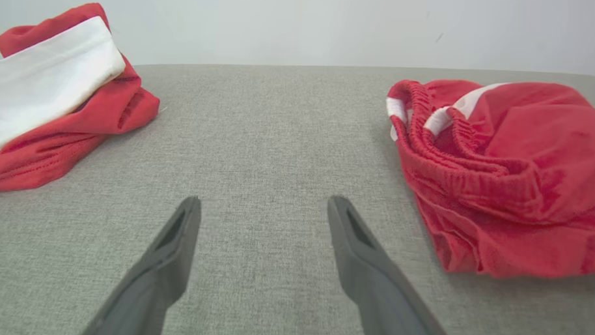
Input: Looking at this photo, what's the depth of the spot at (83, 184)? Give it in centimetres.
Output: 21.5
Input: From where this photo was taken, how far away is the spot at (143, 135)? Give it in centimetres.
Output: 26.6
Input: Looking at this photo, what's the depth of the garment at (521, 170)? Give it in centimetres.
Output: 16.8
